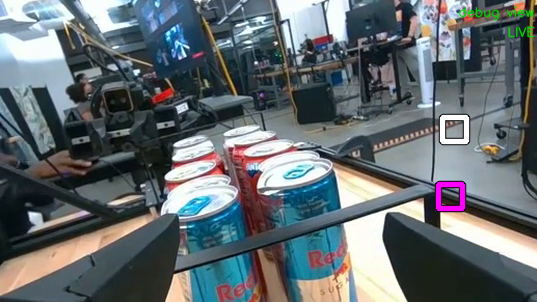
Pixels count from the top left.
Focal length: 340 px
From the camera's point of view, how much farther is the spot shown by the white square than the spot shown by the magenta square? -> ~9.6 feet
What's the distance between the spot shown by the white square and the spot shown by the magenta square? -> ~11.0 feet
